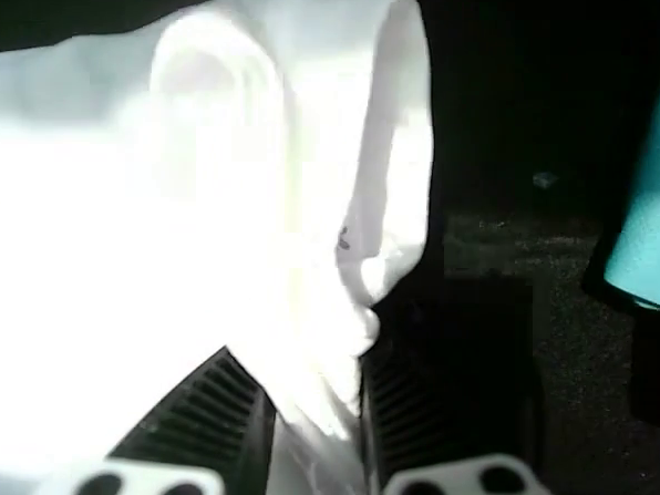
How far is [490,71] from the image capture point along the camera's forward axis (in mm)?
154

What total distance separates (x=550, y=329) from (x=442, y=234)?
5.5 cm

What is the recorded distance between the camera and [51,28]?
6.10 inches

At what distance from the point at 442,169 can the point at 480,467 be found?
0.350 ft

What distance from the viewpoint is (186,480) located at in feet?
0.247

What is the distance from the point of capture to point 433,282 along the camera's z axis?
0.180m

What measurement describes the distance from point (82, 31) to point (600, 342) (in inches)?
8.06

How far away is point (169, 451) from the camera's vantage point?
8.8 centimetres

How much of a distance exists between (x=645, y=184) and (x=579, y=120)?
27 mm

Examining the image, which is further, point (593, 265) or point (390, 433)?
point (593, 265)

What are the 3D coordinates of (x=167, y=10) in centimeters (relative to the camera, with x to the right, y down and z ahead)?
(-4.9, -7.1, 15.2)

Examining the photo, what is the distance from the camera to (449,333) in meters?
0.187

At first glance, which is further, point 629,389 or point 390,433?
point 629,389

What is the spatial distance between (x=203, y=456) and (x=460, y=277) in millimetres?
117

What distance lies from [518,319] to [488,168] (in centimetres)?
5.8

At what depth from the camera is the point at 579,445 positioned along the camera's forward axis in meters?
0.201

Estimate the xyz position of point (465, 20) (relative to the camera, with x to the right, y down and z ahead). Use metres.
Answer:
(0.040, -0.068, 0.150)

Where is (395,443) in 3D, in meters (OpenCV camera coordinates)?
(0.012, 0.035, 0.089)

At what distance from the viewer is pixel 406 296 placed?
0.182m

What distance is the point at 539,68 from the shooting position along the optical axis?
153mm

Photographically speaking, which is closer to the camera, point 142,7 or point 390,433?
point 390,433
